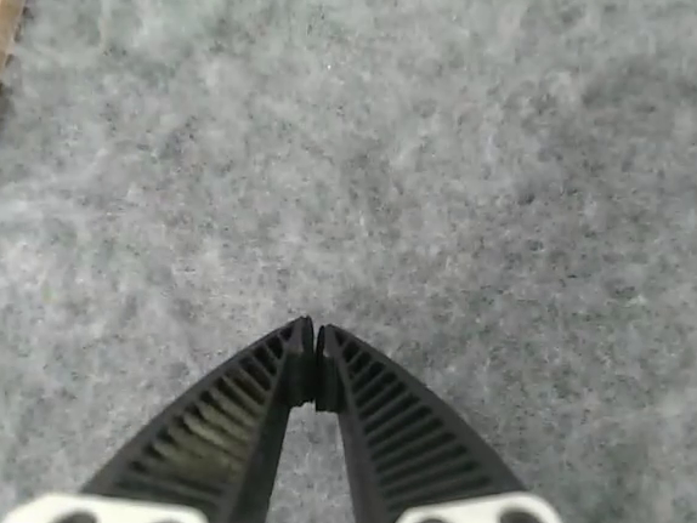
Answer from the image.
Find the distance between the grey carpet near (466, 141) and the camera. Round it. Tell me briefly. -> The distance between the lens and the grey carpet near (466, 141) is 15 centimeters.
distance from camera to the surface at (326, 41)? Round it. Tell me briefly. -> Seen from the camera, the surface at (326, 41) lies at a depth of 15 centimeters.
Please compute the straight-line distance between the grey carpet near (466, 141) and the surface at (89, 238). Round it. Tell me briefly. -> The distance from the grey carpet near (466, 141) to the surface at (89, 238) is 10 centimeters.
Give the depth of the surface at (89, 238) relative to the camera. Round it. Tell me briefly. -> Seen from the camera, the surface at (89, 238) lies at a depth of 15 centimeters.
